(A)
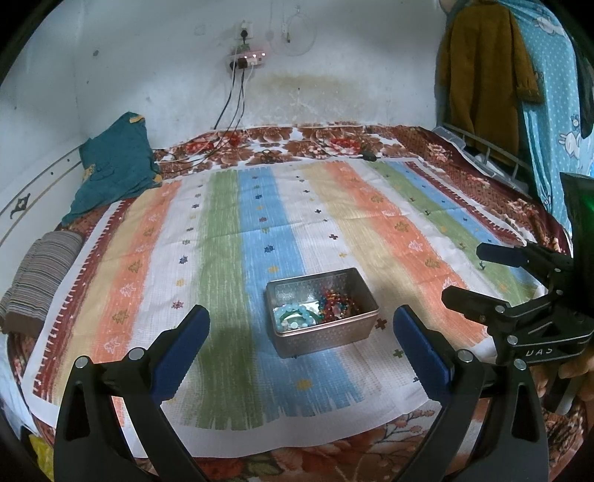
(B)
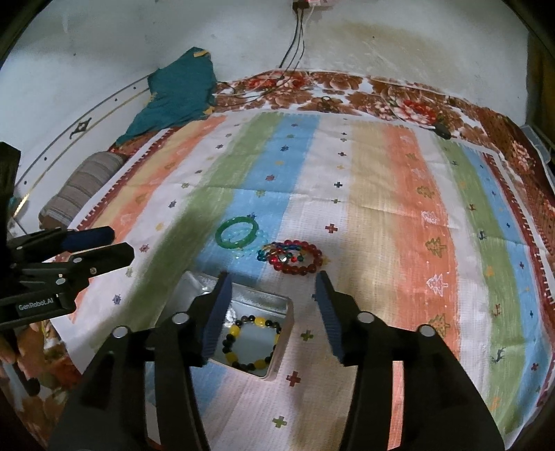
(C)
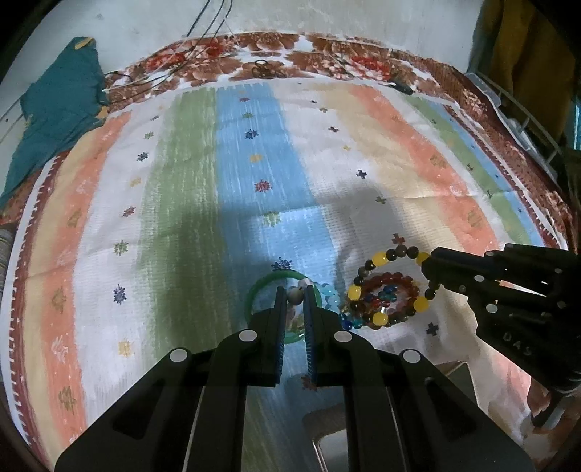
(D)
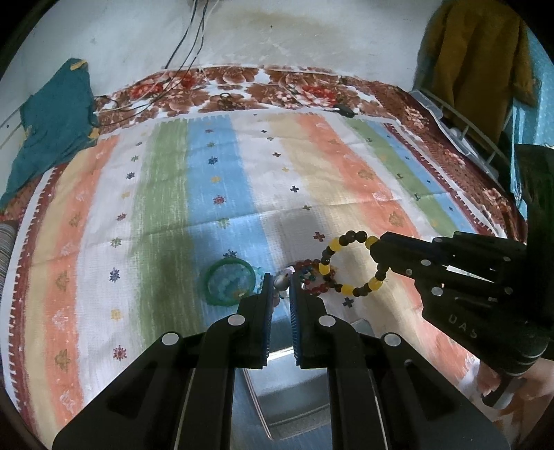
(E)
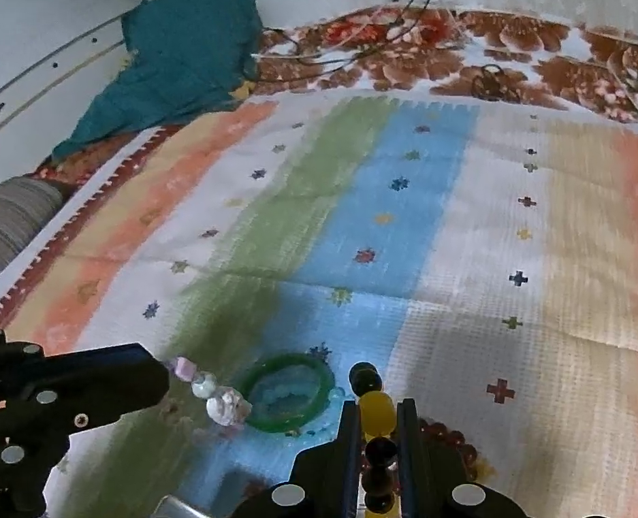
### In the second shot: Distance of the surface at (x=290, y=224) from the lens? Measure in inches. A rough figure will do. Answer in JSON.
{"estimate_in": 14}

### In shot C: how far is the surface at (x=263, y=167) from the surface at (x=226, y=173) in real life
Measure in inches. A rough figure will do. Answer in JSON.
{"estimate_in": 2}

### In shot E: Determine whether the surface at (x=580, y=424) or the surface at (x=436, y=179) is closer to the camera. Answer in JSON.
{"estimate": "surface at (x=580, y=424)"}

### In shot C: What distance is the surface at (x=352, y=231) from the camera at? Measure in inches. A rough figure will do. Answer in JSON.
{"estimate_in": 10}

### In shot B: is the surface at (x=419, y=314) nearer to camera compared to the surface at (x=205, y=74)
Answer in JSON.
{"estimate": true}

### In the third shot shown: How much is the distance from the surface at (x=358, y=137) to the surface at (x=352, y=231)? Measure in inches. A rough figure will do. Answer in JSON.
{"estimate_in": 8}

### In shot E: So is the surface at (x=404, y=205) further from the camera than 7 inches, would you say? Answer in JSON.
{"estimate": true}

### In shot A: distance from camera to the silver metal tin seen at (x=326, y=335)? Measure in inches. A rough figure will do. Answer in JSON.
{"estimate_in": 11}

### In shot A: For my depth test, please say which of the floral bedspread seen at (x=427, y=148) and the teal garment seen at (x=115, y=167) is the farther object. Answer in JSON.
{"estimate": "floral bedspread"}

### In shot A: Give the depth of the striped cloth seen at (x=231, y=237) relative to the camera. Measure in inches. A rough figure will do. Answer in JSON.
{"estimate_in": 20}

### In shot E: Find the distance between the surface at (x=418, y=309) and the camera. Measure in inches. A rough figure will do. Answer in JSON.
{"estimate_in": 13}

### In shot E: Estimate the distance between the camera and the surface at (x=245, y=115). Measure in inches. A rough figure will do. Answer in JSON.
{"estimate_in": 28}

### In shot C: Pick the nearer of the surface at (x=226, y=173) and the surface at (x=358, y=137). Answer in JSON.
{"estimate": "surface at (x=226, y=173)"}

